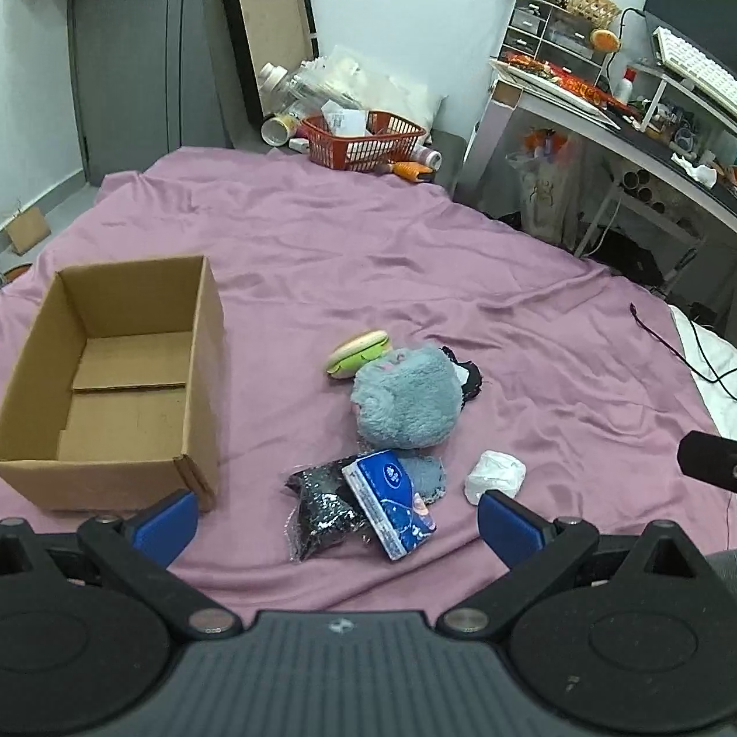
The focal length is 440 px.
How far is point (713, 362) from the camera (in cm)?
51.8
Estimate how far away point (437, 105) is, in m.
0.86
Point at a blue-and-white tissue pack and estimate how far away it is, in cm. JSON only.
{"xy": [384, 491], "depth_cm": 27.3}
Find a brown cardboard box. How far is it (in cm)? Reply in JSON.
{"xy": [108, 412], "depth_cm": 34.6}
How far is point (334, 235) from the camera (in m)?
0.52
